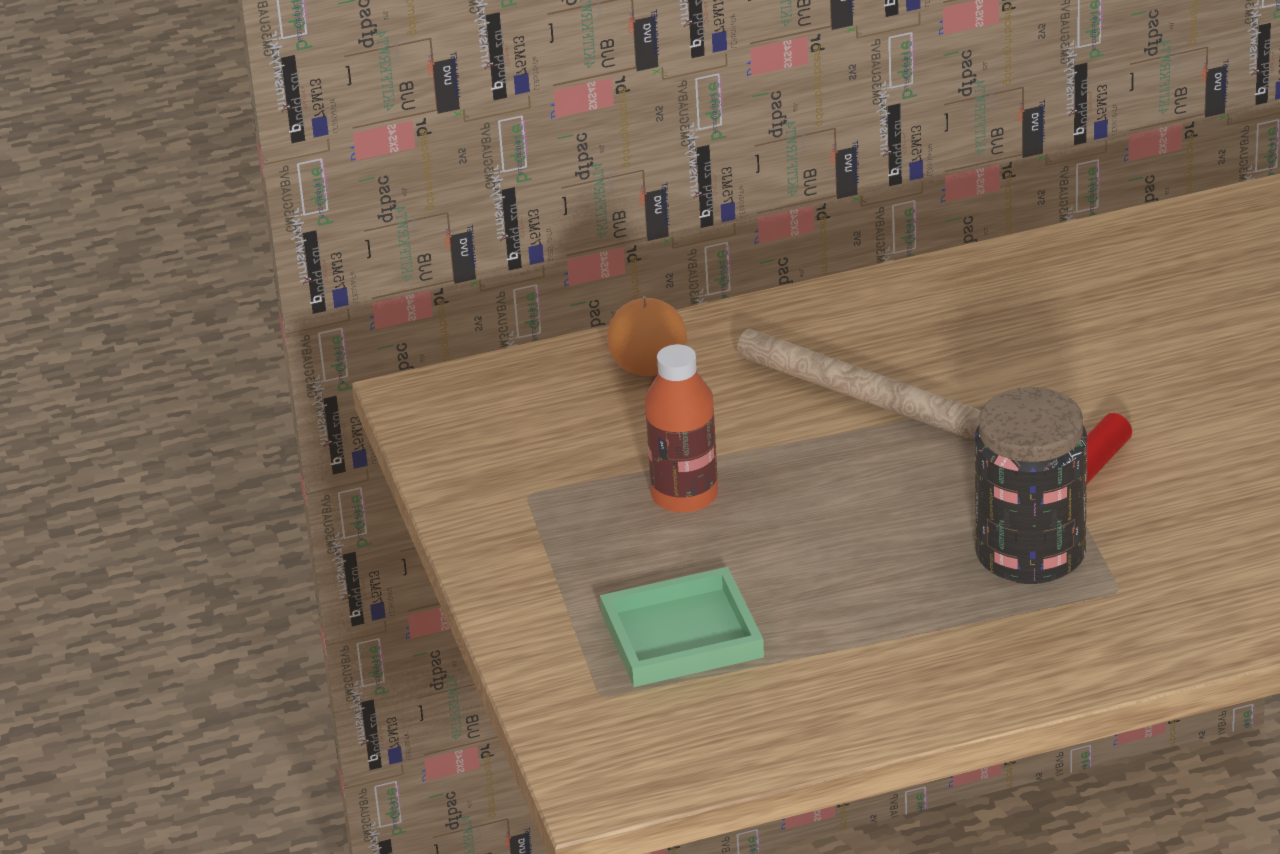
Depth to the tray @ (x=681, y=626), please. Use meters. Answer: ~3.22 meters
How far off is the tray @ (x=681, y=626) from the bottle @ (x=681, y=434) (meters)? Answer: ~0.16 meters
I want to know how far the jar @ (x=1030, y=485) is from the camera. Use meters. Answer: ~3.18 meters
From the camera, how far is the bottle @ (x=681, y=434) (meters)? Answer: ~3.29 meters
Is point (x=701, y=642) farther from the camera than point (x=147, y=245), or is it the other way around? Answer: point (x=147, y=245)
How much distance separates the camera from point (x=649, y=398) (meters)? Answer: ~3.29 meters
